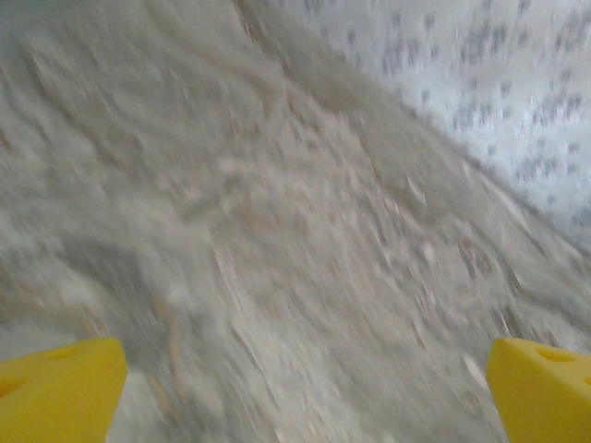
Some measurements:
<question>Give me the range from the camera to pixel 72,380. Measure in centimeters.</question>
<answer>7.4 cm</answer>
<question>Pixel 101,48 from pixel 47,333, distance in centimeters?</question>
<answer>21.1 cm</answer>
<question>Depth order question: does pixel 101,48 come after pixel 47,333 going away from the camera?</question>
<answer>yes</answer>
